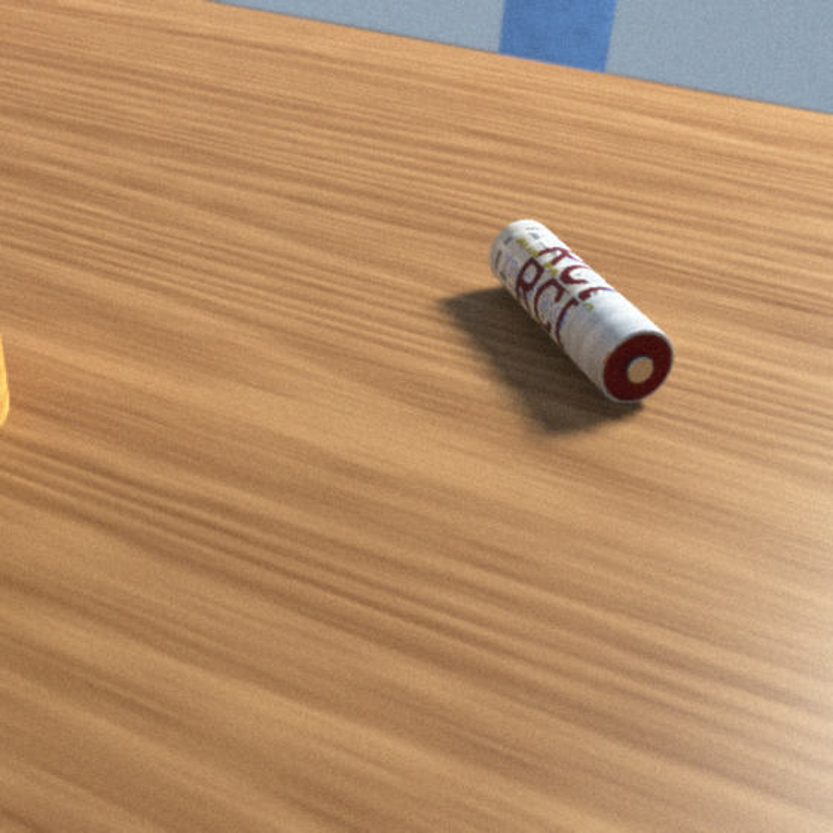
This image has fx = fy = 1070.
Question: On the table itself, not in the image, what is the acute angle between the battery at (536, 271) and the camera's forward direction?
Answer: 21 deg

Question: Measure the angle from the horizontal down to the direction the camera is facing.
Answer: 31 deg

